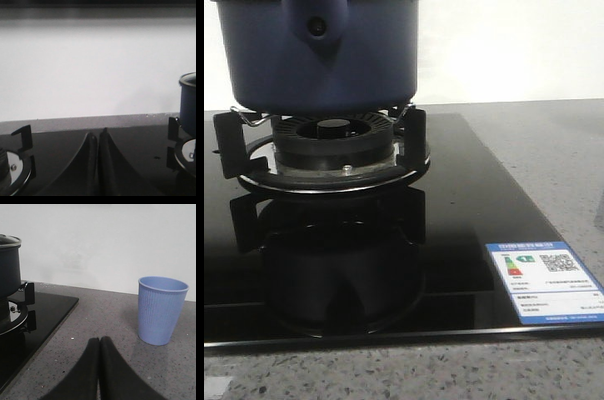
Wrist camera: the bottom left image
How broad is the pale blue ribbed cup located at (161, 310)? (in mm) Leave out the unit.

68

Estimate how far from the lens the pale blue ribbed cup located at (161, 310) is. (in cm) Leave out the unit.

31.3

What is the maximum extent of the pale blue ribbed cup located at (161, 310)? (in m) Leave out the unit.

0.122

